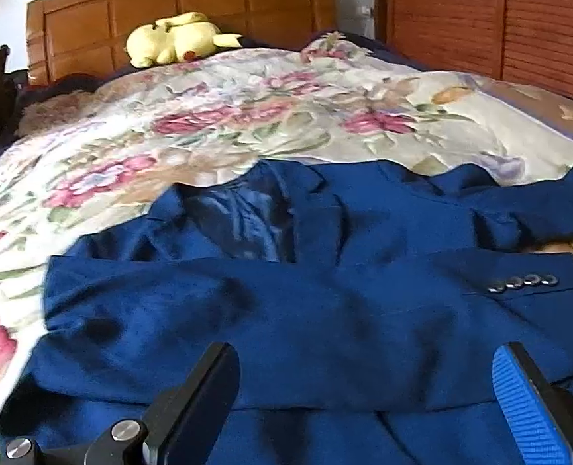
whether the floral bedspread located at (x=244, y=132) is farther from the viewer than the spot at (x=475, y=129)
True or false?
True.
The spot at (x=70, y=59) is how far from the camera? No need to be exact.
1498 millimeters.
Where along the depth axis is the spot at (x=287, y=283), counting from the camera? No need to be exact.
337 millimeters.
